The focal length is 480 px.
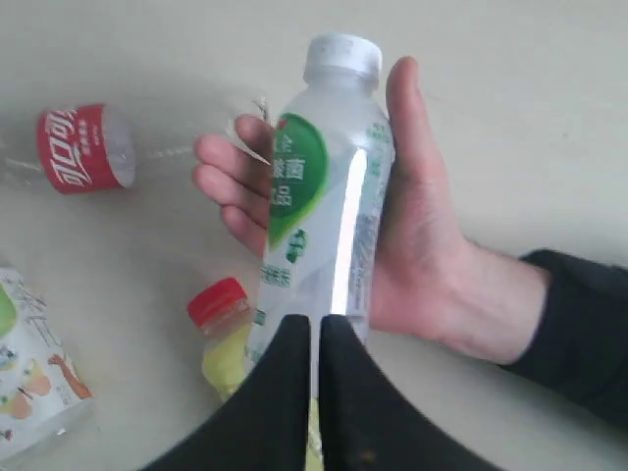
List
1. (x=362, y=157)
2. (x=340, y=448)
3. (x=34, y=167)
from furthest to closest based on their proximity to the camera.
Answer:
(x=34, y=167), (x=362, y=157), (x=340, y=448)

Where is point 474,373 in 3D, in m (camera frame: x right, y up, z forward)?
(0.122, -0.118, 0.365)

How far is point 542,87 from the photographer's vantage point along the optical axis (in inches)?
15.87

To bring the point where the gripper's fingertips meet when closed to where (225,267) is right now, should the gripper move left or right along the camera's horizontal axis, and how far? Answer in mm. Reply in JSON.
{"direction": "left", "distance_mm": 70}

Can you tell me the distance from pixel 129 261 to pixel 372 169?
0.827 ft

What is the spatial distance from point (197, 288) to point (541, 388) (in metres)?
0.268

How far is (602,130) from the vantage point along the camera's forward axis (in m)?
0.397

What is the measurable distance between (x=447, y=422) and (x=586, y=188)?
21.2cm

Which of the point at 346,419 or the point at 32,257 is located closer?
the point at 346,419

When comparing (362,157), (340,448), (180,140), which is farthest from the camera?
(180,140)

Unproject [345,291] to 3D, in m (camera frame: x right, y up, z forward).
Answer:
(0.014, -0.032, 0.205)

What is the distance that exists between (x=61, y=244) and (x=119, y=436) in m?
0.152

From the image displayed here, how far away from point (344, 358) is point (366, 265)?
12.0 centimetres

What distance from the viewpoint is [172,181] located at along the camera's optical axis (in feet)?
1.288

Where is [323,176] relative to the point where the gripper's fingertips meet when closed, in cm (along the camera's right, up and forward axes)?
(0.3, 5.0, 7.8)

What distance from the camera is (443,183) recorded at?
0.237 metres

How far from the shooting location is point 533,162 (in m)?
0.393

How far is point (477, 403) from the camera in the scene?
14.21 inches

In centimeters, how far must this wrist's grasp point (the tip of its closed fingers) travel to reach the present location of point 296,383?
3.5

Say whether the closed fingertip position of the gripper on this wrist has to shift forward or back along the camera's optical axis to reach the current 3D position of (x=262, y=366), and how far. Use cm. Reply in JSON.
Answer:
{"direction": "back", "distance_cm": 3.0}

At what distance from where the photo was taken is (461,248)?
246 millimetres

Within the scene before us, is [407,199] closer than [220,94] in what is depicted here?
Yes

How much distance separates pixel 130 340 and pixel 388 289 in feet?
0.727

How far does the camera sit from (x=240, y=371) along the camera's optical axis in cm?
30.8

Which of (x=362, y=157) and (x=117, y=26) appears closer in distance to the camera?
(x=362, y=157)

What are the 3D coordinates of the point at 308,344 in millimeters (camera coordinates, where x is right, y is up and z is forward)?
(-1, -27, 100)

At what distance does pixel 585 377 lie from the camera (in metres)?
0.263
